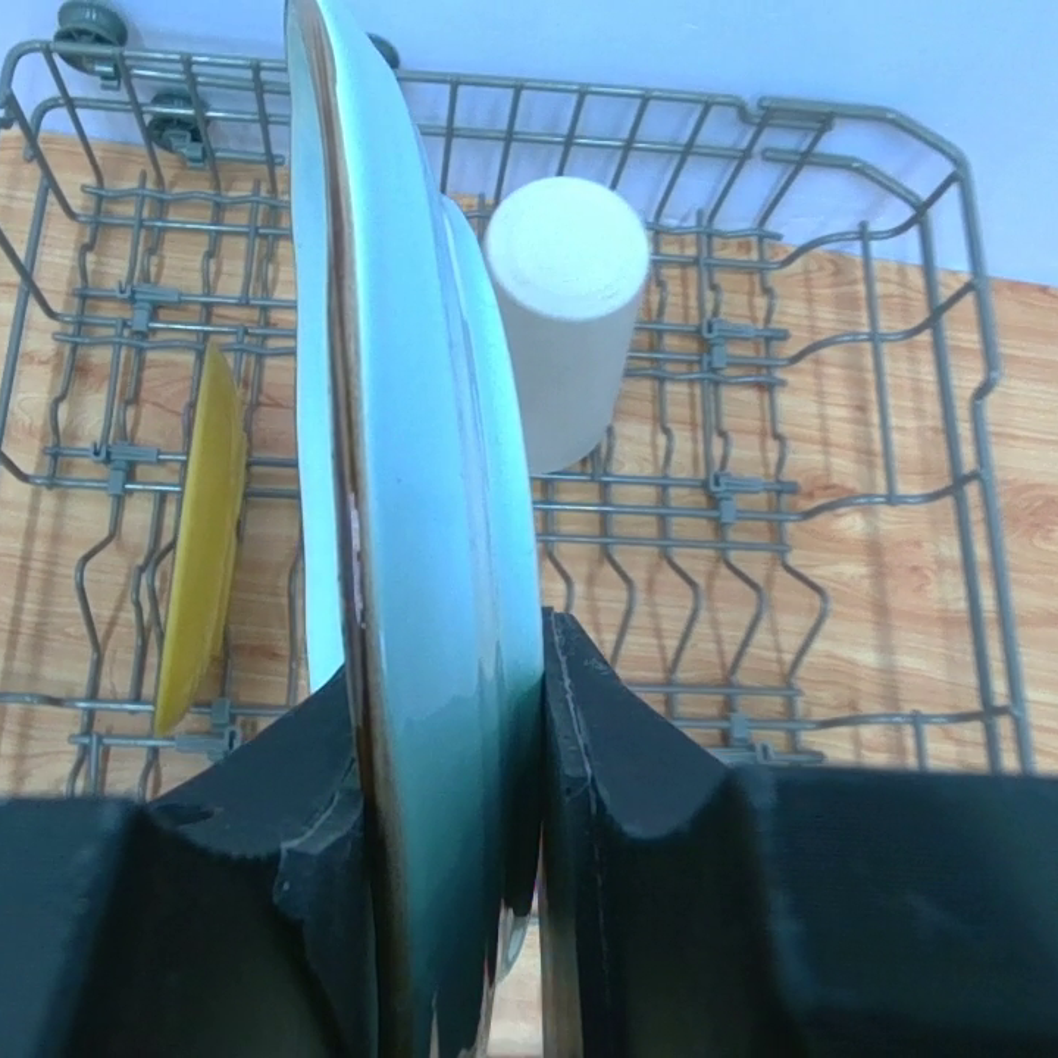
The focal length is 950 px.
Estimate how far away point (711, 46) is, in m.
0.411
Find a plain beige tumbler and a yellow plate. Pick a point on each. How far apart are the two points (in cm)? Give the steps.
Plain beige tumbler: at (567, 240), depth ≈ 34.3 cm
Yellow plate: at (215, 457), depth ≈ 31.3 cm
Difference in the image plane ≈ 14.4 cm
Depth difference = 34.3 − 31.3 = 3.0 cm
Distance = √(difference in the image plane² + depth difference²) = √(14.4² + 3.0²) = 14.7 cm
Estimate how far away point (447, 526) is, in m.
0.096
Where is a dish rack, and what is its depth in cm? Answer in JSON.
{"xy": [770, 531], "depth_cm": 47.4}
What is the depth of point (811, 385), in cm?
50.2
